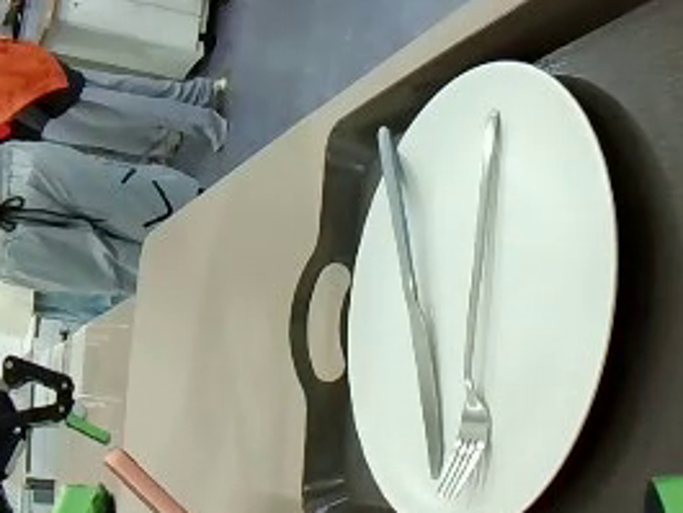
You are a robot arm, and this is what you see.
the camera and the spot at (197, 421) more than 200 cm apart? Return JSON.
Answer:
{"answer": false}
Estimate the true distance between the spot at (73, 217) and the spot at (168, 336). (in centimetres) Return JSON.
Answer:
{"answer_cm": 88.5}
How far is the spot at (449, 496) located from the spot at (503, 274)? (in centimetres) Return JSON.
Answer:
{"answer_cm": 12.3}
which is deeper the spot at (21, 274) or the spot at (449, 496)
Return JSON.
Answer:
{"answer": "spot at (21, 274)"}
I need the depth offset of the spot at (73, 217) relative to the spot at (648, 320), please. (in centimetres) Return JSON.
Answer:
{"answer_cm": 152.1}
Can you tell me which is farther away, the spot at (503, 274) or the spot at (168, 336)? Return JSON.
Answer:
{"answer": "spot at (168, 336)"}
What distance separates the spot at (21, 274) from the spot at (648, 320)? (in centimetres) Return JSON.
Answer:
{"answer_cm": 171.6}
